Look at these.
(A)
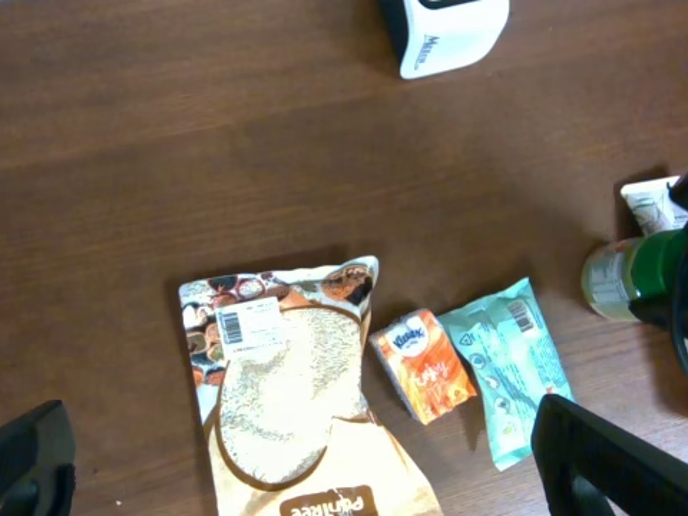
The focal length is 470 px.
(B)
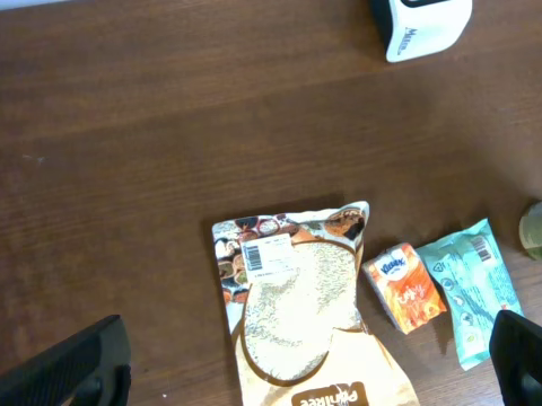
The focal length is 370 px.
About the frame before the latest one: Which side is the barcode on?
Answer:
Right.
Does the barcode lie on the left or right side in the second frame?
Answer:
Right.
